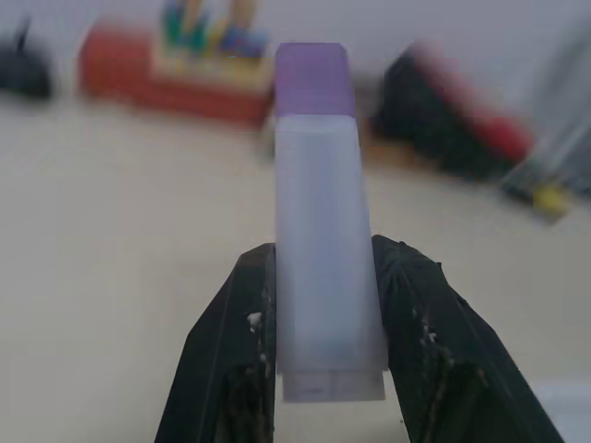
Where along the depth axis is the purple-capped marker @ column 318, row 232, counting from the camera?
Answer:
9.1 centimetres
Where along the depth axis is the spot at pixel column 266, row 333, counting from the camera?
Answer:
6.5 centimetres
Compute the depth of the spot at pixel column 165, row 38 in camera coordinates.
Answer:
38.8 centimetres
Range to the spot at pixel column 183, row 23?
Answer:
38.9 centimetres
